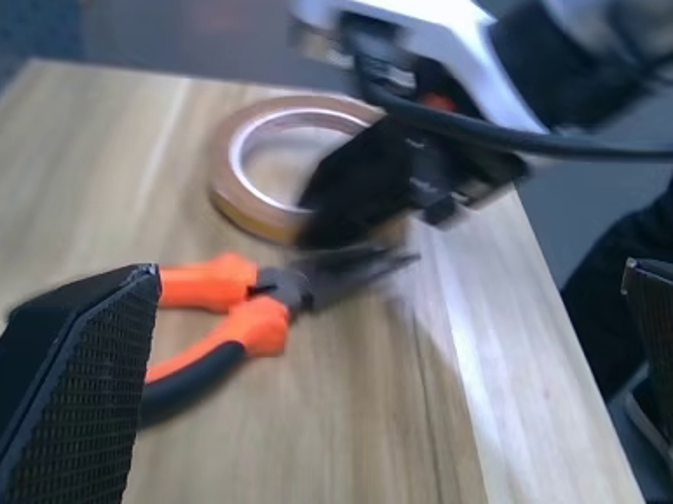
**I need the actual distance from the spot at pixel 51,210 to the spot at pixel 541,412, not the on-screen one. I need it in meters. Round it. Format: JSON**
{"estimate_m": 0.23}

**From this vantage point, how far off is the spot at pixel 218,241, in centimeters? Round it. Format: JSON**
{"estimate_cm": 31}

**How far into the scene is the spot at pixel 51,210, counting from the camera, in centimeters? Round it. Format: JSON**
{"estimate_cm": 31}

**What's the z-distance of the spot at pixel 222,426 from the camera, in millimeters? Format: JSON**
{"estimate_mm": 239}

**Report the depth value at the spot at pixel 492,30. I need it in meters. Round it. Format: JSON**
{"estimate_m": 0.25}

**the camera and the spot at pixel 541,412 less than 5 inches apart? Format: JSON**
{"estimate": false}

